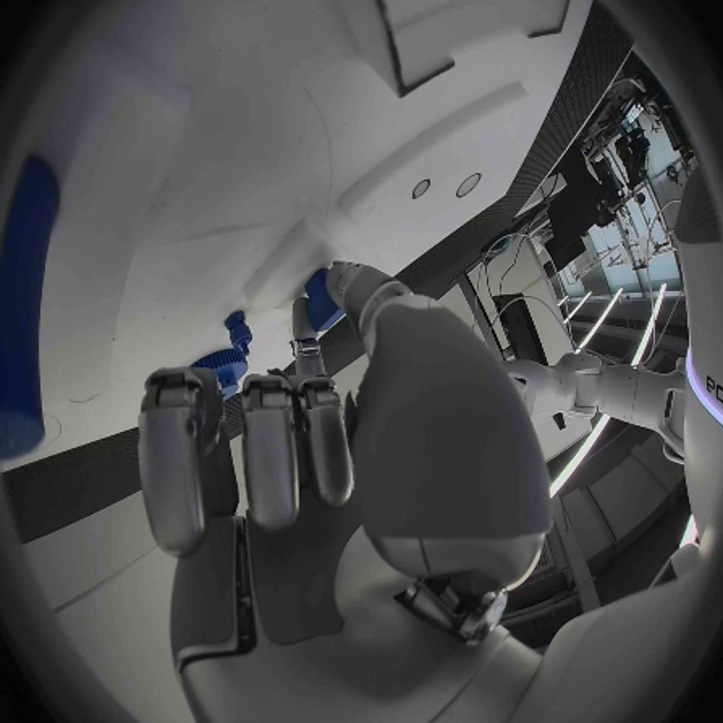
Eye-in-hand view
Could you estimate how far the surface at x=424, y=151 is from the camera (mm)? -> 82 mm
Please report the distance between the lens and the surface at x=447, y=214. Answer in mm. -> 159 mm
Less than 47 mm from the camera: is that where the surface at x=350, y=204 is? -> no
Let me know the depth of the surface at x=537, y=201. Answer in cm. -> 39.9 cm
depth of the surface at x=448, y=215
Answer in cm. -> 16.4 cm
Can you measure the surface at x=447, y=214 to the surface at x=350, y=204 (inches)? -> 4.2 in
